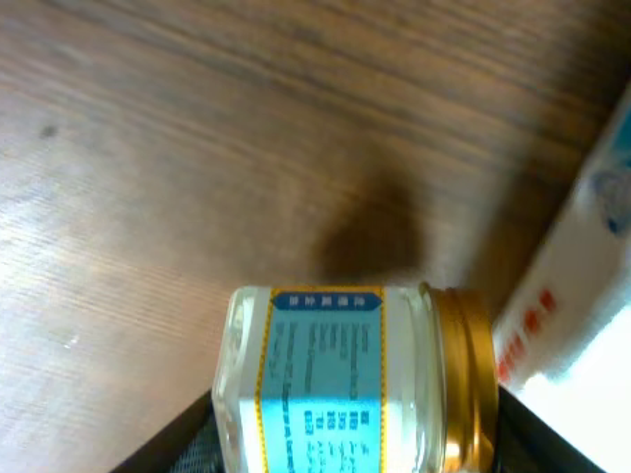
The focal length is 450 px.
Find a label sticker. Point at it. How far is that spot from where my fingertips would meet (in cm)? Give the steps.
Where the fingertips would meet: pixel (357, 410), depth ≈ 9.5 cm
Label sticker: pixel (321, 393), depth ≈ 7.2 cm
Forward = object depth - fingertip depth = 7.2 - 9.5 = -2.3 cm
Right of the fingertips ≈ -0.6 cm
Down from the fingertips ≈ -1.1 cm
Total distance = sqrt(forward^2 + right^2 + down^2) = sqrt((-2.3)^2 + (-0.6)^2 + (-1.1)^2) = 2.6 cm
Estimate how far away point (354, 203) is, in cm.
11.4
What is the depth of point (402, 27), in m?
0.10
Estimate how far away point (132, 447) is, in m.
0.16
